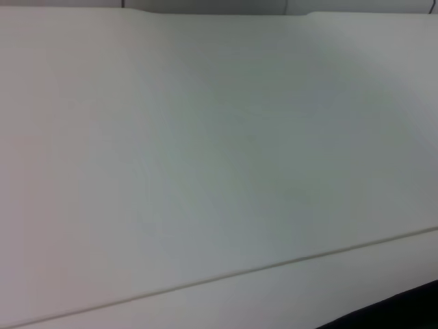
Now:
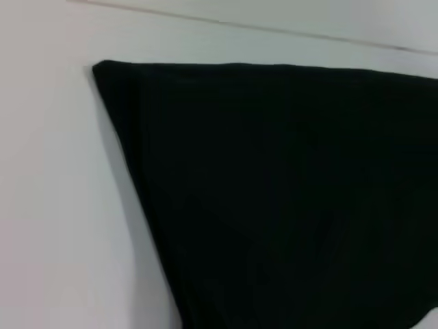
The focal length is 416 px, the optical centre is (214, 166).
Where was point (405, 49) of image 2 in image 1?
out of view
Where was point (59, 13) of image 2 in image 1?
[166, 308]
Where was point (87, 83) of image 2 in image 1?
out of view
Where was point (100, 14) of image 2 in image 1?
[202, 292]
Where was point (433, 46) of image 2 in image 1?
out of view
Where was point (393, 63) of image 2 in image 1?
out of view
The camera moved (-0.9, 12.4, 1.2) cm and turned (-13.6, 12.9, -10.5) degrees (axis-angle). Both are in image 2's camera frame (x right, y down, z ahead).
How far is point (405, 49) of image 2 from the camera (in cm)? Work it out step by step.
Same point in image 1: out of view, so can't triangulate
Depth ≈ 53.4 cm
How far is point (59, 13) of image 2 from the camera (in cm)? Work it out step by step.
Same point in image 1: (166, 308)
Lens distortion: small
Corrected for the turn = (166, 308) rotated by (13.6, -12.9, 10.5) degrees = (55, 190)
Disparity in y = 190 - 13 = 177 px
Pixels from centre = 190 - 166 = 24 px
Depth = (focal length × move down - pixels from centre × move ahead) / disparity = (416 × 12.4 - 24 × 1.2) / 177 = (5158.4 - 28.8) / 177 = 5129.6 / 177 = 29.0 cm
